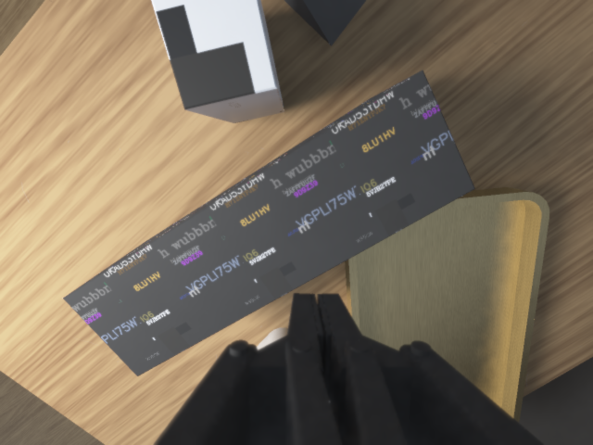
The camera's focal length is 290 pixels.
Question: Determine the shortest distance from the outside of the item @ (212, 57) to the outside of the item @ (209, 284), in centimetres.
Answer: approximately 3.0 cm

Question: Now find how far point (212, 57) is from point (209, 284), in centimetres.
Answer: approximately 12.8 cm

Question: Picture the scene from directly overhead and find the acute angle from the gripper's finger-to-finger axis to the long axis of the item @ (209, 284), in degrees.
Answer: approximately 33 degrees

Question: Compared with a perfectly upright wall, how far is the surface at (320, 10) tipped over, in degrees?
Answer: approximately 46 degrees

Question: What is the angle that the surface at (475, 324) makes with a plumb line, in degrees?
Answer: approximately 90 degrees

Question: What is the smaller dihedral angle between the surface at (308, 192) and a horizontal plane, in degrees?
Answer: approximately 0 degrees

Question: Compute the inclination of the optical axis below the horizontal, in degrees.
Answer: approximately 74 degrees

